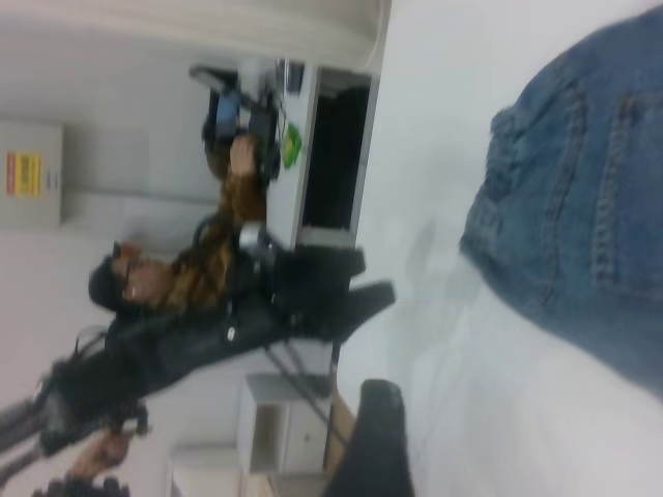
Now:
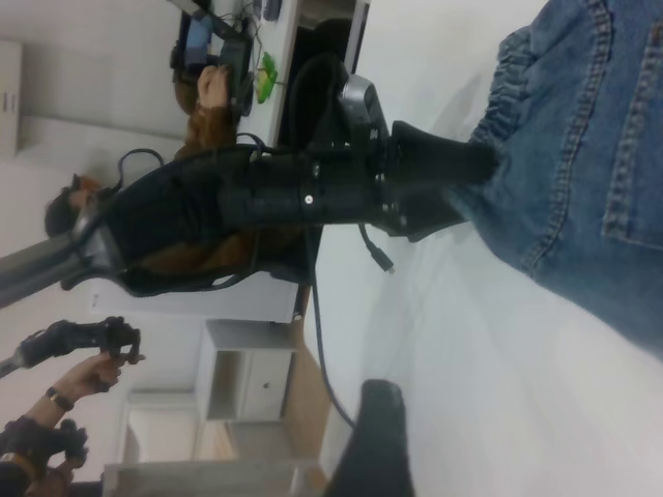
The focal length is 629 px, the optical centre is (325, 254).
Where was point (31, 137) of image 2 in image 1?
[73, 210]
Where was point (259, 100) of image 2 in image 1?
[286, 166]
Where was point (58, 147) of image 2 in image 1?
[99, 218]
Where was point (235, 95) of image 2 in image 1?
[264, 161]
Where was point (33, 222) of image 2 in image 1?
[79, 290]
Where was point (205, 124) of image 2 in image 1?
[236, 190]
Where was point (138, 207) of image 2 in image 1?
moved
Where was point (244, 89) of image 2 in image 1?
[272, 156]
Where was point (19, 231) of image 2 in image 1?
[64, 299]
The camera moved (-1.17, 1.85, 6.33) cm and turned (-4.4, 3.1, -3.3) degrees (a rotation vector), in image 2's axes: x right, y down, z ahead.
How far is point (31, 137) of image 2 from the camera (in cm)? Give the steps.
Match in image 1: (73, 210)
Lens distortion: small
With the camera's turn undone = (73, 210) rotated by (4.4, -3.1, 3.3) degrees = (34, 143)
Shift in y = 143 - 137 = 6 px, too small to triangulate
Depth ≈ 295.2 cm
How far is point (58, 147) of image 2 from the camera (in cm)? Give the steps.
Match in image 1: (99, 218)
Lens distortion: small
With the camera's turn undone = (99, 218) rotated by (4.4, -3.1, 3.3) degrees = (62, 154)
Shift in y = 154 - 147 = 7 px, too small to triangulate
Depth ≈ 300.8 cm
